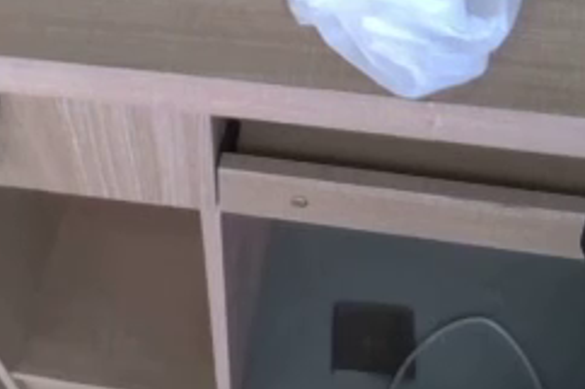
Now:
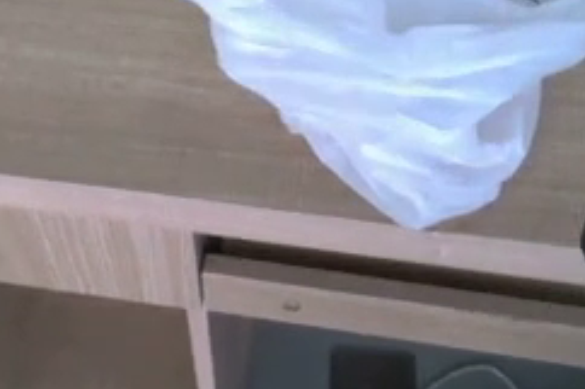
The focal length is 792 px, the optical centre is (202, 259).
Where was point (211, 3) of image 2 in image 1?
out of view
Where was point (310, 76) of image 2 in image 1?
out of view
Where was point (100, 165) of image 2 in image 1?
[129, 52]
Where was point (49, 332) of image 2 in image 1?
[63, 282]
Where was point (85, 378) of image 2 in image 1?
[98, 324]
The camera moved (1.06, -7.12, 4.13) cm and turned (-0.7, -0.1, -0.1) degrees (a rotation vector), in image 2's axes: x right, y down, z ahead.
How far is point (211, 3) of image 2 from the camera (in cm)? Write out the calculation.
Same point in image 1: out of view, so can't triangulate
Estimated depth ≈ 34.1 cm
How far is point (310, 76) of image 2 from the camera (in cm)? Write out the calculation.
Same point in image 1: out of view, so can't triangulate
Estimated depth ≈ 32.9 cm
